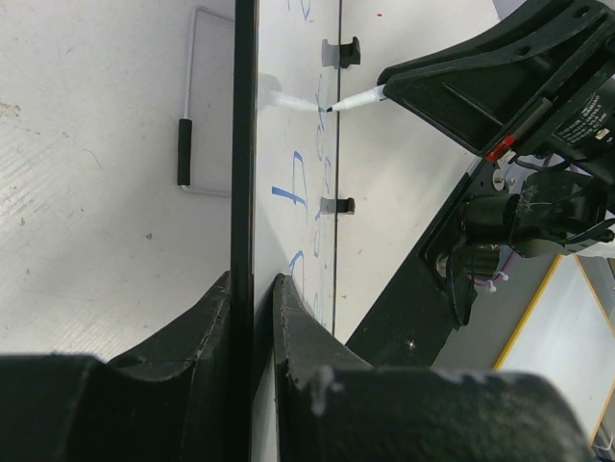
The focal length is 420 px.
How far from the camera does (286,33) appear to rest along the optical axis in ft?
0.51

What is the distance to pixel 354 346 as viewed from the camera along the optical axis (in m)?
0.45

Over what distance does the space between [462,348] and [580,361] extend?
31.6 centimetres

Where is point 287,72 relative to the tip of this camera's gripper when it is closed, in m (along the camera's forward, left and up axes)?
(0.011, -0.011, 0.079)

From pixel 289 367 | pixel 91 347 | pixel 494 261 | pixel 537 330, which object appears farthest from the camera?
pixel 537 330

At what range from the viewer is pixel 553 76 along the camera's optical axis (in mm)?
259

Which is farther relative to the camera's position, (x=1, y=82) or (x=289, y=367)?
(x=1, y=82)

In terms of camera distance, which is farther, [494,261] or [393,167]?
[494,261]

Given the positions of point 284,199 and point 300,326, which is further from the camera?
point 284,199

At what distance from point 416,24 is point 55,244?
46.0 cm

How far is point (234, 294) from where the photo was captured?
112 millimetres

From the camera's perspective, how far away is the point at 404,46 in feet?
1.62

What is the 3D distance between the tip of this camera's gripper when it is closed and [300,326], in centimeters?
5.4

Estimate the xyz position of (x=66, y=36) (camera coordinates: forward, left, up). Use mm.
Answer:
(276, 169, 137)

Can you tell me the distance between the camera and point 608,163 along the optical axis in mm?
312

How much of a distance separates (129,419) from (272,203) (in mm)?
95

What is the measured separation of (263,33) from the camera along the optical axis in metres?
0.12

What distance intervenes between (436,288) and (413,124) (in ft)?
0.66

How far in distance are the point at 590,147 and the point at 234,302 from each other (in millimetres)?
294

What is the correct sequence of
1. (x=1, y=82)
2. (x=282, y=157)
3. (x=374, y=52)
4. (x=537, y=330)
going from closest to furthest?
(x=282, y=157), (x=1, y=82), (x=374, y=52), (x=537, y=330)

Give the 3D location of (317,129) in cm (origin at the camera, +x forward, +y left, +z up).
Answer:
(24.5, -0.5, 5.9)

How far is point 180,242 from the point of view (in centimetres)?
32.7

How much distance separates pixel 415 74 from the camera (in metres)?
0.27

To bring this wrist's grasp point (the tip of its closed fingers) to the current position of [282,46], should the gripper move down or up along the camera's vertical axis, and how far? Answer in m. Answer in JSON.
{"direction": "up", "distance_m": 0.085}

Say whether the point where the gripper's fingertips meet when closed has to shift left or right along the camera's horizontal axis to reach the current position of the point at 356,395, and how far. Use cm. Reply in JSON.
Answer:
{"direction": "right", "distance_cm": 2.3}

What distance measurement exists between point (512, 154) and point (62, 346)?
0.35 metres

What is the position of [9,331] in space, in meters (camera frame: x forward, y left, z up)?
(0.255, 0.197, -0.066)
